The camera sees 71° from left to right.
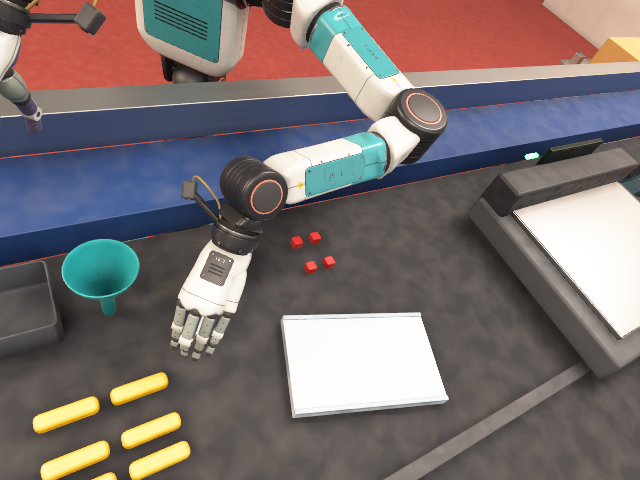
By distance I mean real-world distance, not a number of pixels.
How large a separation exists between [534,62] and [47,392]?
4.379 metres

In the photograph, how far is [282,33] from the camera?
3.027 meters

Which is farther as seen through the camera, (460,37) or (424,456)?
(460,37)

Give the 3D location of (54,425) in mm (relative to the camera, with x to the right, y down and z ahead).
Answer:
(-333, 233, 560)

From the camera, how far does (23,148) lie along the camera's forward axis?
0.718 meters

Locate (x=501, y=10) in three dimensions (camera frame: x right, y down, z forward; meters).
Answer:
(1.828, -2.312, 4.488)

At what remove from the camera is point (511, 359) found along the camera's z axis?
83.6 cm

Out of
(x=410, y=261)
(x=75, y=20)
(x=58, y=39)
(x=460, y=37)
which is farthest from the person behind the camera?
(x=460, y=37)

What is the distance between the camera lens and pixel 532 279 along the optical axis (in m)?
0.911

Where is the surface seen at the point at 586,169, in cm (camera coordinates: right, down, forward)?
(62.3, -16.5, 104.2)

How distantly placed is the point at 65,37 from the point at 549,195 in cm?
252.7

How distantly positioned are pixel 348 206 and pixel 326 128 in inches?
7.28

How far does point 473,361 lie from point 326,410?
0.310 m

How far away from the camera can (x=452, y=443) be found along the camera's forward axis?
69.3 cm

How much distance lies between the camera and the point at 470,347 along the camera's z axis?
827 millimetres

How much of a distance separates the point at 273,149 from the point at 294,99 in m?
0.110

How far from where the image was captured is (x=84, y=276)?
2.037ft

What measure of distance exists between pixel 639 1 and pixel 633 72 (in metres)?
3.695

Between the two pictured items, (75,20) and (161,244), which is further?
(161,244)

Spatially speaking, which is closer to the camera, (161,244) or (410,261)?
(161,244)

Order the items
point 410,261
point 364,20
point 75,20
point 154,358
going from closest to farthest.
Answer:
point 75,20 → point 154,358 → point 410,261 → point 364,20

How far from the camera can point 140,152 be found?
2.630 feet

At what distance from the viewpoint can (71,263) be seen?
59.9 cm
